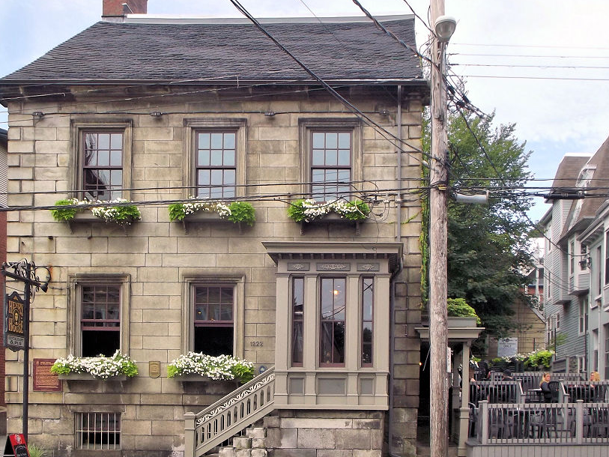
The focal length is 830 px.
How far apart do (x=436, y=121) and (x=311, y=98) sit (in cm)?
499

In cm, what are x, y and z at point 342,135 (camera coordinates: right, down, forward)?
(86, -208, 1880)

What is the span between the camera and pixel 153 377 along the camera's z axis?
18.2 m

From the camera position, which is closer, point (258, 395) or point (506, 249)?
point (258, 395)

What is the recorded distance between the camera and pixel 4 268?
1637cm

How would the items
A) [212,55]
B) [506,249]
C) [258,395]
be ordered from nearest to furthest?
[258,395] < [212,55] < [506,249]

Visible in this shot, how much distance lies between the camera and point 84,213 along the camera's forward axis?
1839 centimetres

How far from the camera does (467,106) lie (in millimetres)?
15897

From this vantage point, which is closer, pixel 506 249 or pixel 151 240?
pixel 151 240

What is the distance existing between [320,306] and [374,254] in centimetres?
157

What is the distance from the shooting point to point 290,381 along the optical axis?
1674 cm

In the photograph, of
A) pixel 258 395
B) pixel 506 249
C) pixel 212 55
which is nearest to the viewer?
pixel 258 395

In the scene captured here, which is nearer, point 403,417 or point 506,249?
point 403,417

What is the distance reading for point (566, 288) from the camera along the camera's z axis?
39.9 meters

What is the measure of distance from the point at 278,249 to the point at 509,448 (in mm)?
5901

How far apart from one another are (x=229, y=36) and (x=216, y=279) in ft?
22.8

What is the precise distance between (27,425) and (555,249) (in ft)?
111

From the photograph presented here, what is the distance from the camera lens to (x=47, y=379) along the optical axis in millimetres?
18257

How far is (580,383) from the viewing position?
2234cm

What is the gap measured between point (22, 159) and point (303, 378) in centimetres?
808

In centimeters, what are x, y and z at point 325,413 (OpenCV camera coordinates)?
(42, 371, 1658)

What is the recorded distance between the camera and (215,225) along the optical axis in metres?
18.4

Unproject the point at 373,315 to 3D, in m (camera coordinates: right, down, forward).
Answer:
(1.40, 1.76, 16.90)
